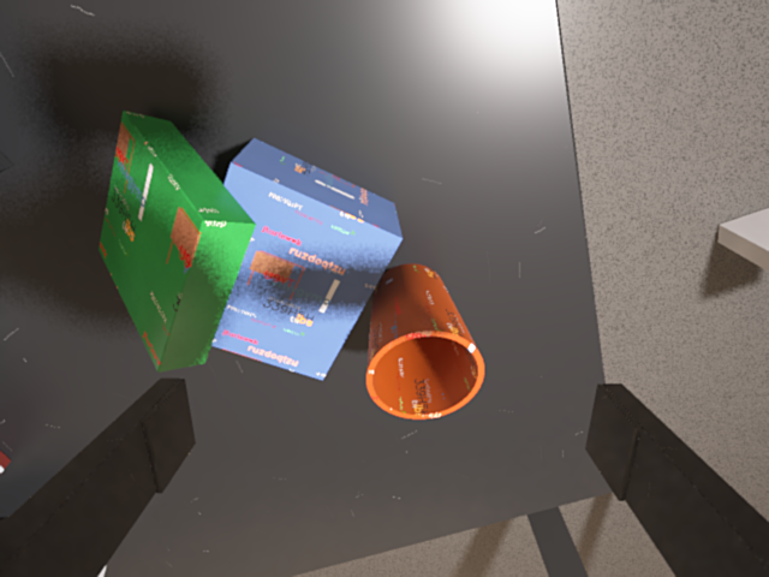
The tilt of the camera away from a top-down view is 32 degrees.
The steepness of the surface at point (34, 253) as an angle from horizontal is 0 degrees.
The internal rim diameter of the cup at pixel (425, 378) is 0.050 meters.
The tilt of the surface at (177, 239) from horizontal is 51 degrees.
